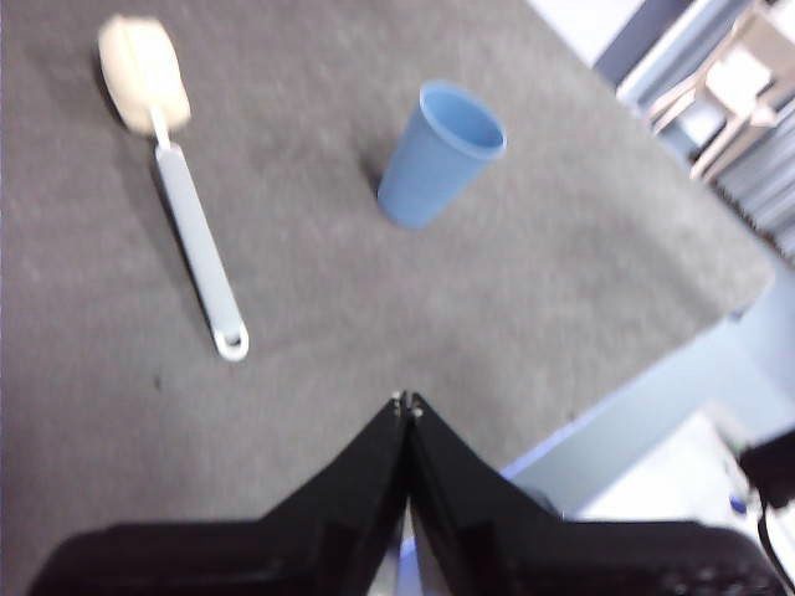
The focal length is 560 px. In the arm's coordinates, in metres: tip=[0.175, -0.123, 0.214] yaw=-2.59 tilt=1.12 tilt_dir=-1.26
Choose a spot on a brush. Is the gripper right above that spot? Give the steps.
Brush: at (173, 173)
Spot straight below the gripper: below the image
Gap right in the image ~ -0.090 m
Gap up in the image ~ 0.258 m
Image right, in the arm's axes = (cos(yaw), sin(yaw)) = (cos(-2.59), sin(-2.59)) = (-0.852, -0.524)
Image up, in the arm's axes = (-sin(yaw), cos(yaw)) = (0.524, -0.852)
Move = gap right * image right + gap up * image up = -0.090 * (-0.852, -0.524) + 0.258 * (0.524, -0.852) = (0.212, -0.173) m
New position = tip + move = (0.175, -0.123) + (0.212, -0.173) = (0.387, -0.296) m
Length of the move = sqrt(0.212**2 + (-0.173)**2) = 0.274 m
Lined up (within 0.02 m)? 0.274 >= 0.02, so no
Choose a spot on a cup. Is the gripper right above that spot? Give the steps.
Cup: at (440, 155)
Spot straight below the gripper: below the image
Gap right in the image ~ 0.090 m
Gap up in the image ~ 0.309 m
Image right, in the arm's axes = (cos(yaw), sin(yaw)) = (cos(-2.59), sin(-2.59)) = (-0.852, -0.524)
Image up, in the arm's axes = (-sin(yaw), cos(yaw)) = (0.524, -0.852)
Move = gap right * image right + gap up * image up = 0.090 * (-0.852, -0.524) + 0.309 * (0.524, -0.852) = (0.085, -0.310) m
New position = tip + move = (0.175, -0.123) + (0.085, -0.310) = (0.260, -0.433) m
Length of the move = sqrt(0.085**2 + (-0.310)**2) = 0.321 m
Lined up (within 0.02 m)? 0.321 >= 0.02, so no
